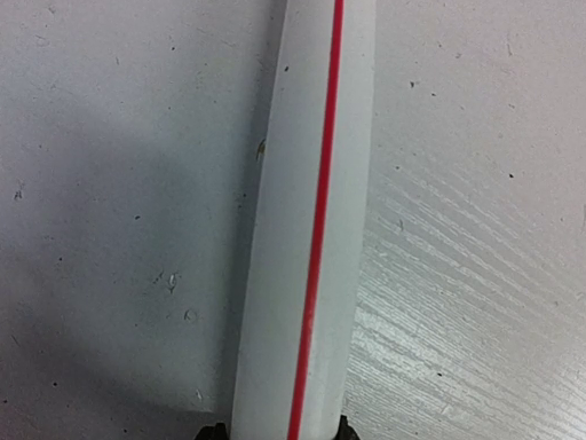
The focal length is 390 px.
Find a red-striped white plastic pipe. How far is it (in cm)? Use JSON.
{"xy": [308, 232], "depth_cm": 9.3}
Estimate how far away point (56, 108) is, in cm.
9.9
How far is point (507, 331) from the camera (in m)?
0.10
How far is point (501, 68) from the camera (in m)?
0.11
